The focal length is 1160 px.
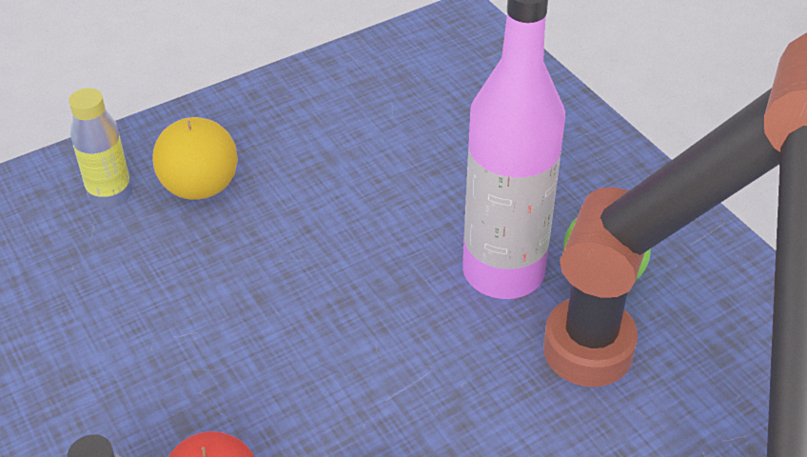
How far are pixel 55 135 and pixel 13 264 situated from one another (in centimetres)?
129.4

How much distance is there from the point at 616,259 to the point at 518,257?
0.499ft

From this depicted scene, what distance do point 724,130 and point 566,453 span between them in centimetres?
30.0

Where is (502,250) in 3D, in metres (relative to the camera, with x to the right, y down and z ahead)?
(0.085, 0.019, 0.992)

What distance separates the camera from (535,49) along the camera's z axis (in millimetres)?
868

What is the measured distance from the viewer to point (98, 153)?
1.068 meters

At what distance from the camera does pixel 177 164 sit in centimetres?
107.4

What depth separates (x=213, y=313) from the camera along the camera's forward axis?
1026 mm

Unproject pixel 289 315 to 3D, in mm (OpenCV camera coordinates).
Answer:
(-101, 77, 1025)

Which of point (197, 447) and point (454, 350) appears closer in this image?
point (197, 447)

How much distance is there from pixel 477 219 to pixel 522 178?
0.233 ft

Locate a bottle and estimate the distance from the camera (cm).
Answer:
(98, 149), 106.5 cm

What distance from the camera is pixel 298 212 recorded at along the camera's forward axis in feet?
3.651

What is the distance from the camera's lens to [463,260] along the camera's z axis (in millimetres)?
1049

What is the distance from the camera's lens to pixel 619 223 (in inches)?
33.59

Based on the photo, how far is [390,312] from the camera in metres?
1.026

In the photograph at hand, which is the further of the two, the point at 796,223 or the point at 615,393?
the point at 615,393

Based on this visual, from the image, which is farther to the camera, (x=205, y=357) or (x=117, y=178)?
(x=117, y=178)
